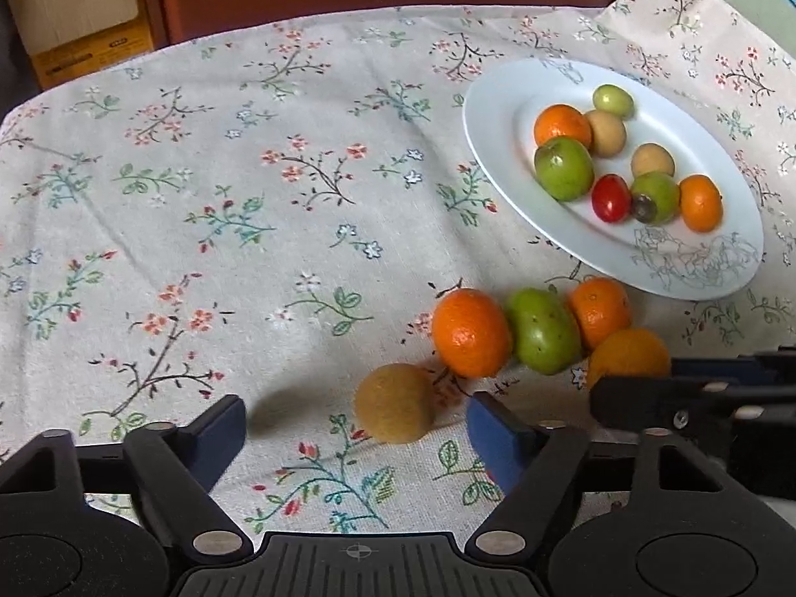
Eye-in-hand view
**If a laser pointer held at the tan kiwi-like fruit at pixel [393, 404] put its dot on the red tomato at pixel [612, 199], in which direction across the image was it shining, left or right?**
right

**If you faced the camera, which of your ears, right or left, would be farther from the cardboard box at pixel [81, 22]?**
left

**Sweeping sideways from the photo's centre, which direction gets you to the edge without ever passing the red tomato at pixel [612, 199], right or left?**
left

**Which way, right or left, should the white plate at pixel [669, 261] be pushed, as seen from the camera, to bring it to the middle of the picture?**
left

**From the point of view of a person staring straight into this camera, is the cardboard box at pixel [81, 22] toward their left or right?**
right

